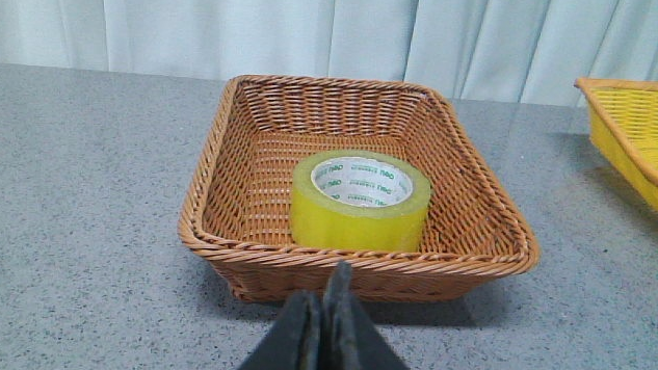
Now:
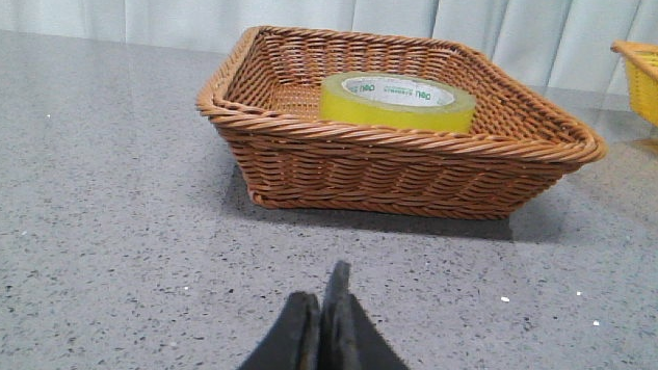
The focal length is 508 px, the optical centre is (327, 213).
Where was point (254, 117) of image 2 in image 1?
[230, 252]
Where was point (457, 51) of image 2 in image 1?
[427, 96]
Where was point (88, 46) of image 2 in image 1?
[73, 80]
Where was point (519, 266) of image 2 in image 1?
[461, 359]
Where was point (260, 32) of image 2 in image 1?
[239, 83]
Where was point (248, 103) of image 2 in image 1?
[228, 184]
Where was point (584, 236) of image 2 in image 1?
[524, 315]
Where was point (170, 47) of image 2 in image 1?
[153, 74]
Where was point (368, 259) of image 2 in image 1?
hidden
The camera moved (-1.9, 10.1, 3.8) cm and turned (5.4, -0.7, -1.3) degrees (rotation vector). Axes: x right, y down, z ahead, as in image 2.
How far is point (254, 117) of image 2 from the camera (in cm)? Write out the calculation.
Same point in image 1: (230, 252)
Lens distortion: small
Without the rotation = (230, 252) rotated by (-5.4, 0.7, 1.3) degrees = (234, 298)
Disparity in y = 298 - 117 = 181 px
Pixels from centre = 298 - 213 = 85 px
Depth = (focal length · move down - pixels from centre · move ahead) / disparity = (508 · 10.1 - 85 · 3.8) / 181 = (5130.8 - 323) / 181 = 4807.8 / 181 = 26.6 cm
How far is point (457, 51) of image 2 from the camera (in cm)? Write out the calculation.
Same point in image 1: (427, 96)
Lens distortion: small
Without the rotation = (427, 96) rotated by (-5.4, 0.7, 1.3) degrees = (434, 148)
Disparity in y = 148 - 51 = 97 px
Pixels from centre = 148 - 213 = -65 px
Depth = (focal length · move down - pixels from centre · move ahead) / disparity = (508 · 10.1 - (-65) · 3.8) / 97 = (5130.8 - (-247)) / 97 = 5377.8 / 97 = 55.4 cm
